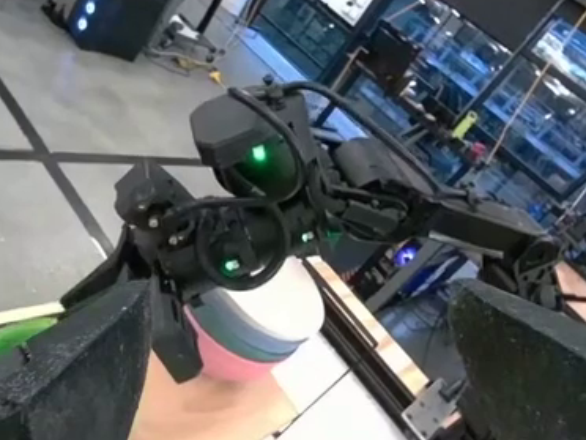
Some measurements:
Query: At what distance from the camera does pixel x=285, y=248 appear? Tell me briefly.
Result: From where the picture was taken, pixel x=285, y=248 is about 14.3 inches away.
Query: At what distance from the camera does pixel x=539, y=242 appear? Tell me briefly.
Result: From where the picture was taken, pixel x=539, y=242 is about 18.8 inches away.
Query: At what distance from the camera does pixel x=265, y=54 appear? Tell me briefly.
Result: From where the picture was taken, pixel x=265, y=54 is about 189.7 inches away.
Query: At what distance from the camera does pixel x=203, y=30 appear? Tell me briefly.
Result: From where the picture was taken, pixel x=203, y=30 is about 162.8 inches away.
Query: At what distance from the camera does pixel x=564, y=322 appear? Tell me briefly.
Result: From where the picture was taken, pixel x=564, y=322 is about 3.4 inches away.
Query: At what distance from the camera does pixel x=561, y=5 appear? Tell me briefly.
Result: From where the picture was taken, pixel x=561, y=5 is about 153.7 inches away.
Query: What's the length of the vector from pixel x=311, y=234 to pixel x=203, y=30? Tell me briefly.
Result: The segment joining pixel x=311, y=234 and pixel x=203, y=30 has a length of 163.2 inches.
